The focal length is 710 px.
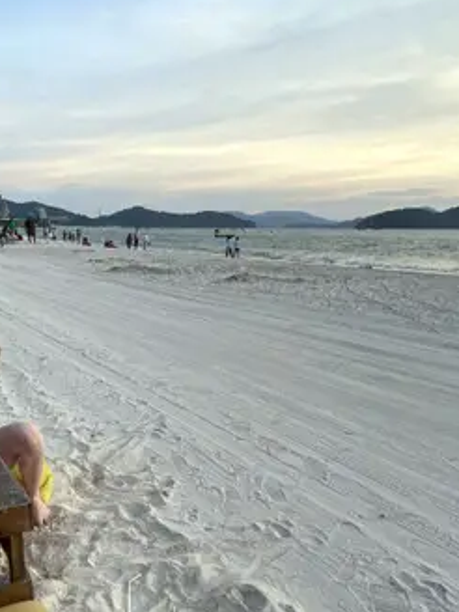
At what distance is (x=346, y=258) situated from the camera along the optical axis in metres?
33.1

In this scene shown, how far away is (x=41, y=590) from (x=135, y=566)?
45 centimetres

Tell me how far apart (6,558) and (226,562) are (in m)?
1.03

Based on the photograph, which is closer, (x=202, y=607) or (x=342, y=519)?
(x=202, y=607)

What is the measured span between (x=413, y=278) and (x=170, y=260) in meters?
11.7

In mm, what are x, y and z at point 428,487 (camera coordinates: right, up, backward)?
(1119, -1061, -4156)

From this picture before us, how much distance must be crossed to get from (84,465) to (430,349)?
4996mm

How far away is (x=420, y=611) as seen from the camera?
2.89 metres

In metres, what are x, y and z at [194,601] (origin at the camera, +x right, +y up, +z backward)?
(-0.15, -1.25, -2.86)

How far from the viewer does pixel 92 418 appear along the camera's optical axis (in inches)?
212

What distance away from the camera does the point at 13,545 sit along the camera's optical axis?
8.22 ft

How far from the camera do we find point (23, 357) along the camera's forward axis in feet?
25.3

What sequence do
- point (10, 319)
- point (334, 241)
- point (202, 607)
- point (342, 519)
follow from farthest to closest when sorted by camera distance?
point (334, 241)
point (10, 319)
point (342, 519)
point (202, 607)

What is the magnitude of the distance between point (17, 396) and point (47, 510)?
2736 millimetres

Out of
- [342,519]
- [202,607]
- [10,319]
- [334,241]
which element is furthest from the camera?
[334,241]

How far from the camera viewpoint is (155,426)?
17.1ft

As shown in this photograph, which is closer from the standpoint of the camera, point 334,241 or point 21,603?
point 21,603

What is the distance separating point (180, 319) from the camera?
10.5 metres

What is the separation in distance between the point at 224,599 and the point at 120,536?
29.4 inches

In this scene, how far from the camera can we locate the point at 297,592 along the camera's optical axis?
2.98 meters

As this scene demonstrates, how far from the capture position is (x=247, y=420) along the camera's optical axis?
5.39m

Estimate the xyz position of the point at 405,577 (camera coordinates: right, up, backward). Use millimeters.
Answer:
(768, -1211, -3145)

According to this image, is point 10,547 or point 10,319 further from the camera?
point 10,319
